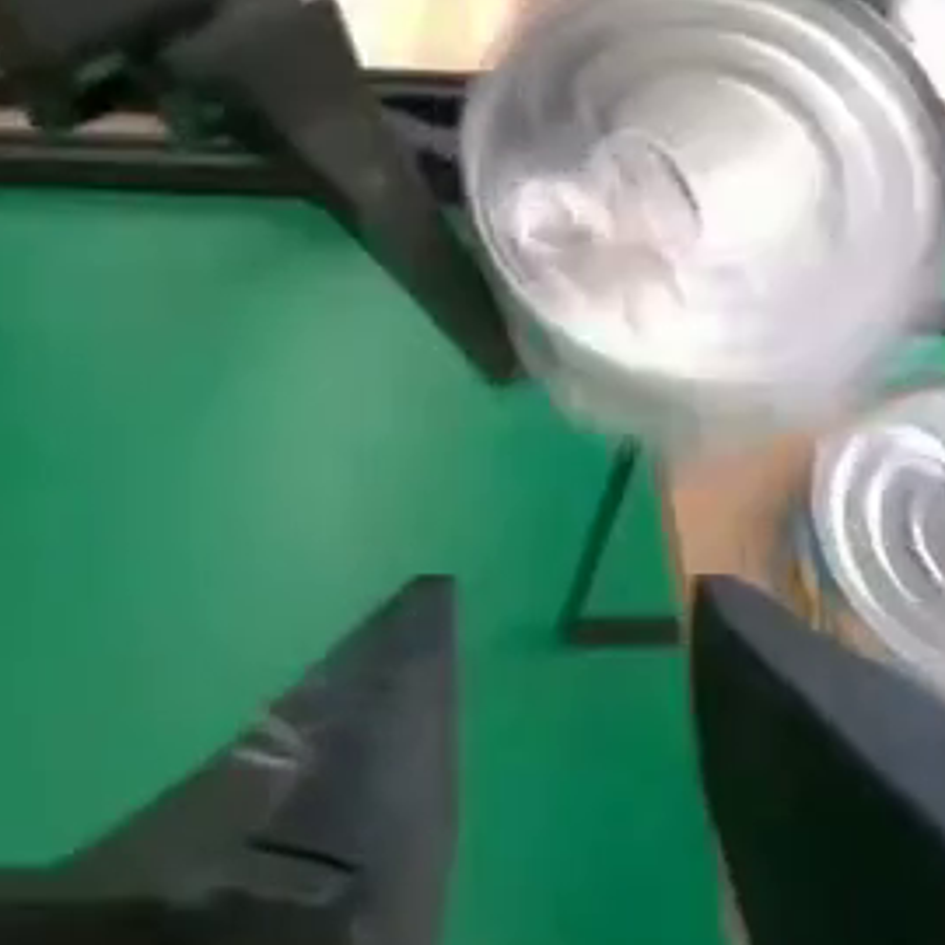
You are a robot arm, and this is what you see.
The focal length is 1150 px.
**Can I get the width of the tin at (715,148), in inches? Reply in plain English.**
A gripper closing on the tin at (715,148) needs an opening of about 3.5 inches.

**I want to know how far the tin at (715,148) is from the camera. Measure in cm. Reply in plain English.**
From the viewpoint of this photo, the tin at (715,148) is 20.5 centimetres away.

